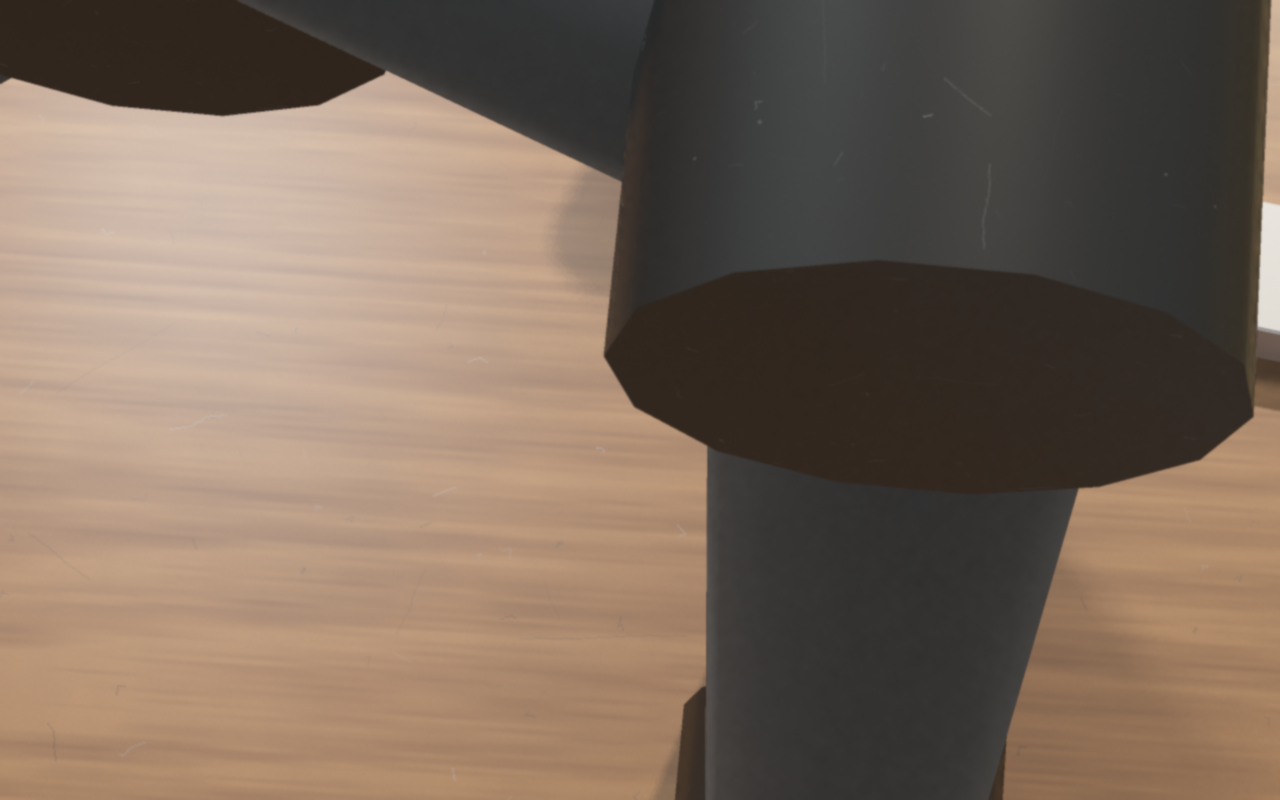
### Quick one: the spot at 703,799 or the spot at 922,70, which is farther out from the camera?
spot at 703,799

### quick q: the spot at 1230,451 under 70 cm from the cam? (Y/N)
N

### The spot at 1200,694 — depth, in cm?
104.9

### Say which is more distant from the camera: the spot at 330,104 or the spot at 1022,446.
spot at 330,104

### Depth of the spot at 668,379 from the viewer, in cm?
47.6

